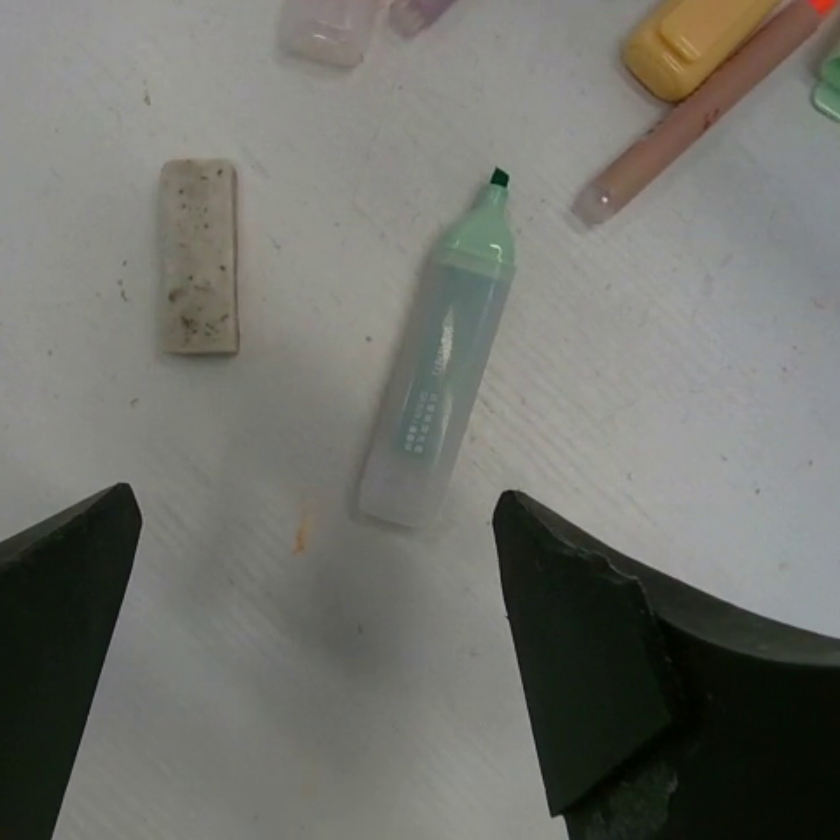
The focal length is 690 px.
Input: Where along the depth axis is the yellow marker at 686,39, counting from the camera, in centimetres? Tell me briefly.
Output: The yellow marker at 686,39 sits 18.1 cm from the camera.
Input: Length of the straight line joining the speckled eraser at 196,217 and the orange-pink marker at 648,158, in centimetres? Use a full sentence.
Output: The speckled eraser at 196,217 and the orange-pink marker at 648,158 sit about 12.7 cm from each other.
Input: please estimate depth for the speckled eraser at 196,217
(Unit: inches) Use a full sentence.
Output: In camera coordinates, the speckled eraser at 196,217 has a depth of 7.5 in.
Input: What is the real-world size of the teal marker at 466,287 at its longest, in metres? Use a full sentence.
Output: Tip to tip, the teal marker at 466,287 measures about 0.103 m.
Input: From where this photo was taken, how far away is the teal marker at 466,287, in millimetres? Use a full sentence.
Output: Seen from the camera, the teal marker at 466,287 lies at a depth of 187 mm.
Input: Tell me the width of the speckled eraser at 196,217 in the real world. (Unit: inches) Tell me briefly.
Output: Measured across, the speckled eraser at 196,217 comes to 0.8 in.
